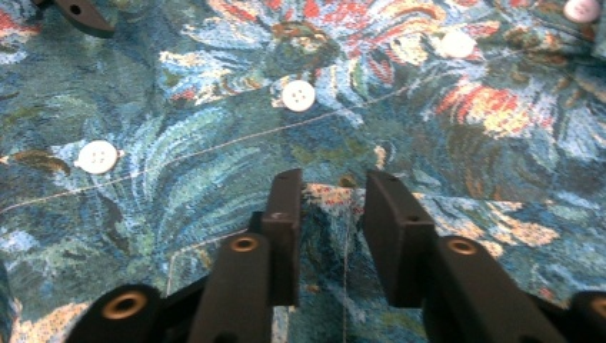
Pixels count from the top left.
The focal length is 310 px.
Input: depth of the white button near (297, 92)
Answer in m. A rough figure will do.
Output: 0.12 meters.
